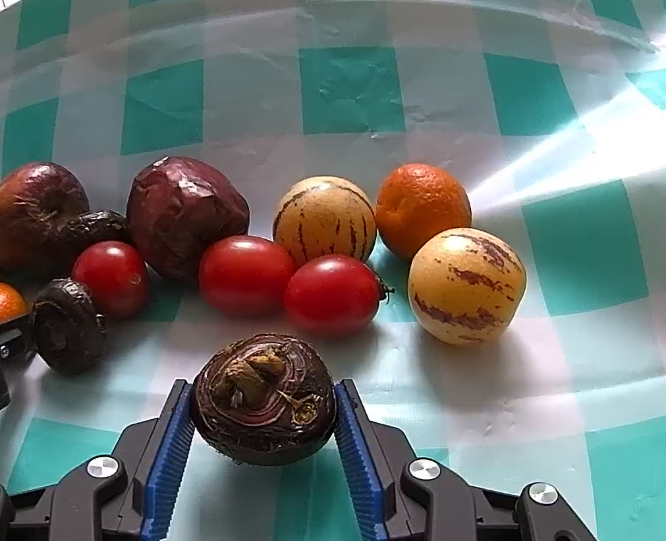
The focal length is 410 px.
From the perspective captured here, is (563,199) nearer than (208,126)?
Yes

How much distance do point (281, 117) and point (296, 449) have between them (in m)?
0.175

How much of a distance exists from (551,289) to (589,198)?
0.049 m

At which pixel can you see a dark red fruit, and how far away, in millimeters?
[186, 221], 154 millimeters

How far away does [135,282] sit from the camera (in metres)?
0.160

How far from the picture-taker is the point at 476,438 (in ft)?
0.422

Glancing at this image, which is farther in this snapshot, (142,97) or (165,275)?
(142,97)

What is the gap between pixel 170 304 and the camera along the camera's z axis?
0.178 meters

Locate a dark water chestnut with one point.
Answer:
(265, 408)

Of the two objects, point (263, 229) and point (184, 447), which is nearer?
point (184, 447)

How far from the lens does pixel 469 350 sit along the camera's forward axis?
15.5 cm

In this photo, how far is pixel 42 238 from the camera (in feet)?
0.544

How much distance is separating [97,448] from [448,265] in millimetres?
147

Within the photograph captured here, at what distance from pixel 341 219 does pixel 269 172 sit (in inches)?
2.70

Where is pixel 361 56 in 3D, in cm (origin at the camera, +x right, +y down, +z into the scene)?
(2.1, -12.3, 21.2)

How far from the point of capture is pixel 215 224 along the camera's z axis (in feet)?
0.529

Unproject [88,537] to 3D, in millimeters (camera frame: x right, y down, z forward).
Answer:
(-38, 44, 46)

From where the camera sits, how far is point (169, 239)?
0.513 ft

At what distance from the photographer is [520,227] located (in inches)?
7.19
